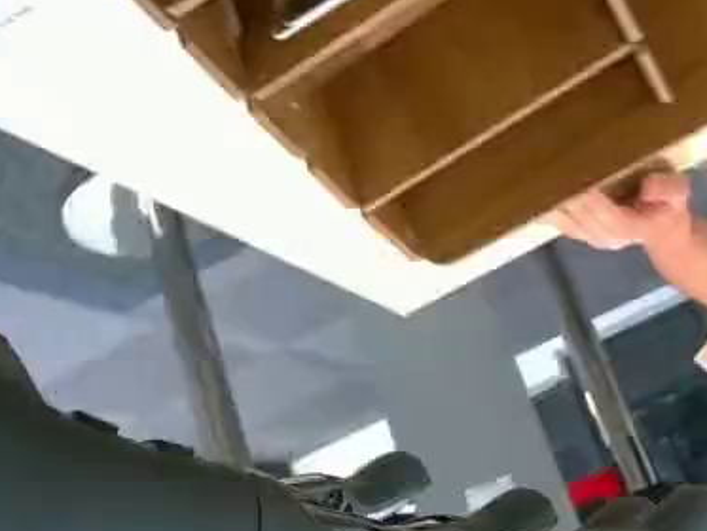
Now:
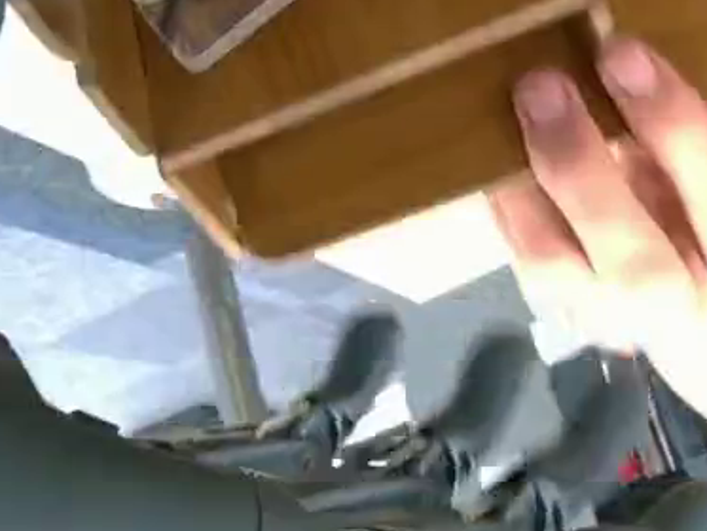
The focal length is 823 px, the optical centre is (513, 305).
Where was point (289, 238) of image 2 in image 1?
moved
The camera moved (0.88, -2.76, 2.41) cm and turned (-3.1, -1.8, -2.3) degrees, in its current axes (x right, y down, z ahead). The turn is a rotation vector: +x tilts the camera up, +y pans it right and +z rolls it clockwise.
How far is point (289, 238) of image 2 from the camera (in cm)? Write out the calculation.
Match in image 1: it moved, so can't triangulate
Depth ≈ 22.2 cm
